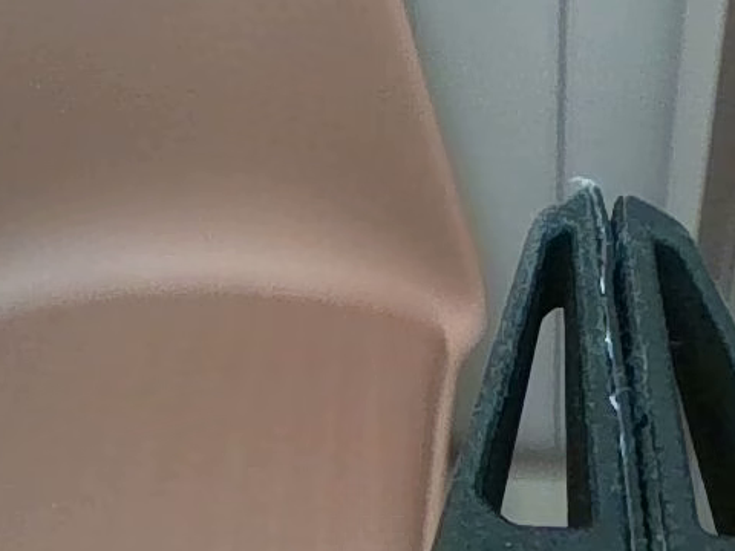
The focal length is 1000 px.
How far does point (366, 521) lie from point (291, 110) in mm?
303

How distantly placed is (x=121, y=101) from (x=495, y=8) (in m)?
0.30

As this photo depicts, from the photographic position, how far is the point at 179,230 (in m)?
0.78

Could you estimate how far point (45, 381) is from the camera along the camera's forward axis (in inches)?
27.32

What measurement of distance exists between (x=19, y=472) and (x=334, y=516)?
7.89 inches

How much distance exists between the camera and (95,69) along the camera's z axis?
0.73 metres

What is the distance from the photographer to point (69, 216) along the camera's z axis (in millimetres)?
780

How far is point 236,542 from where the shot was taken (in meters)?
0.58

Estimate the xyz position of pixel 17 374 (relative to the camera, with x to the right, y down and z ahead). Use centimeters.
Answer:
(-22.7, 6.5, 70.2)

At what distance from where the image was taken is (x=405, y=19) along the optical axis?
67.5cm

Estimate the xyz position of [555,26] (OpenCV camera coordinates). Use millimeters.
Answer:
(158, -208, 818)

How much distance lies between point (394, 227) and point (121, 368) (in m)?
0.21

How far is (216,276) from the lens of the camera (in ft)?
2.51

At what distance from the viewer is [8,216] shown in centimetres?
77.6

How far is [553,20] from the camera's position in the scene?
0.81m

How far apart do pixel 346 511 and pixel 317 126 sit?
0.28 meters

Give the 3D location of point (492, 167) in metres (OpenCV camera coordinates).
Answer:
(0.121, -0.103, 0.944)
